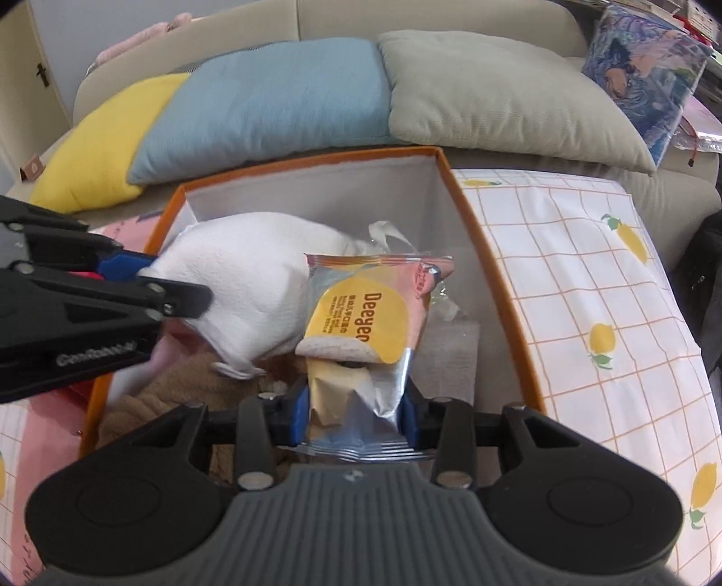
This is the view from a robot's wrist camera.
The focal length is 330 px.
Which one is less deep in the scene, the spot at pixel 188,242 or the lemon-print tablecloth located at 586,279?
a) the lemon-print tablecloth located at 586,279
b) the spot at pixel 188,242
b) the spot at pixel 188,242
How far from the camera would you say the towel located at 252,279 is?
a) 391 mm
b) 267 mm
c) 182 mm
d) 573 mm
c) 182 mm
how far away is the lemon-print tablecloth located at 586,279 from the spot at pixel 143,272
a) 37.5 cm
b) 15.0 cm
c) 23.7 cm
a) 37.5 cm
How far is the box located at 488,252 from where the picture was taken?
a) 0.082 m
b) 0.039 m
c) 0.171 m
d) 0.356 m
c) 0.171 m
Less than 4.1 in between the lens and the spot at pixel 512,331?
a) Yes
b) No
b) No
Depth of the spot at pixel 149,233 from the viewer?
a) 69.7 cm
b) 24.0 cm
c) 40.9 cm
c) 40.9 cm
